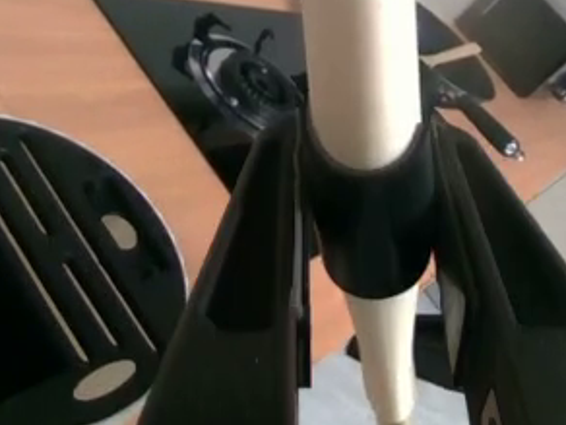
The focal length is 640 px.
**How far from the camera would you say the black cooktop at (225, 45) is?
a. 232 mm
b. 749 mm
c. 417 mm
d. 129 mm**
b.

**ok so the point at (559, 107) and the point at (202, 109), which one is further away from the camera in this shot
a. the point at (559, 107)
b. the point at (202, 109)**
a.

**What's the depth to the point at (171, 74)?
a. 2920 mm
b. 1125 mm
c. 698 mm
d. 1812 mm**
c.

**Estimate the distance that separates the black cooktop at (225, 45) and the point at (559, 107).
a. 2092 mm
b. 3492 mm
c. 1253 mm**
c.

